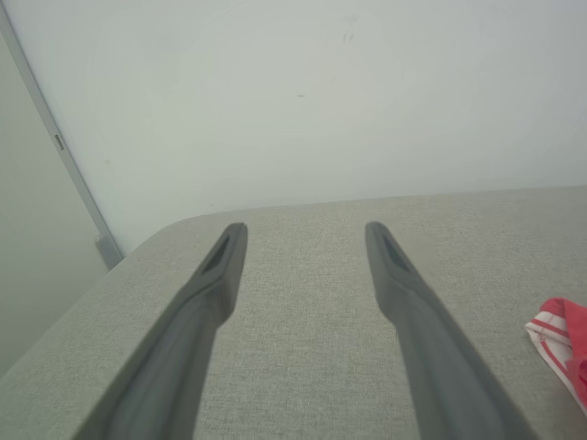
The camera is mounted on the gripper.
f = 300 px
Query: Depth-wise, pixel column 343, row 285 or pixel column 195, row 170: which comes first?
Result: pixel column 343, row 285
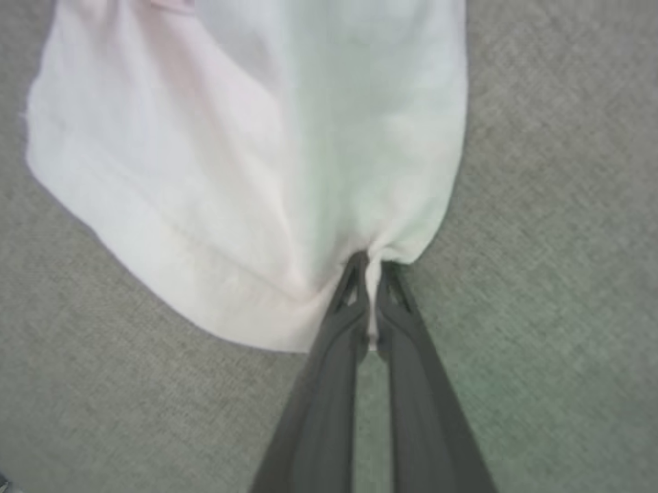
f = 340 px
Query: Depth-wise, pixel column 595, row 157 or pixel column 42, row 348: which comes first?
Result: pixel column 595, row 157
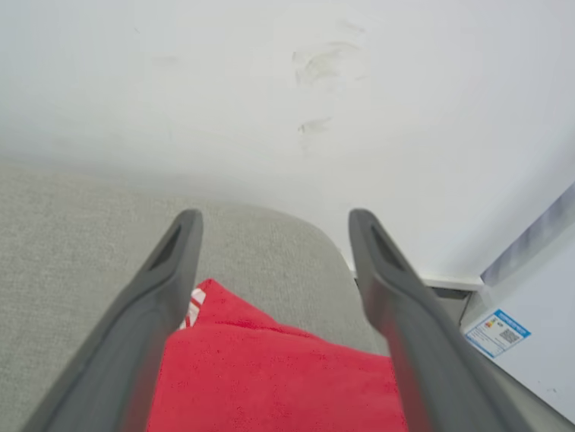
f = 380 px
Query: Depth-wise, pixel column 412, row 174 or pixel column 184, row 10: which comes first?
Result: pixel column 184, row 10
